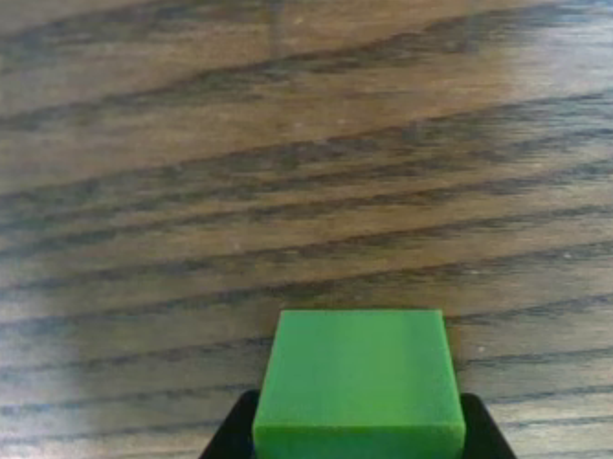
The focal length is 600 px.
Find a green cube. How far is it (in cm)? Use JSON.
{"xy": [358, 421], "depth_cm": 7.2}
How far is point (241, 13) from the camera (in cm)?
7.8
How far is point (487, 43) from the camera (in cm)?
7.8
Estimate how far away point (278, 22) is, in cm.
7.8
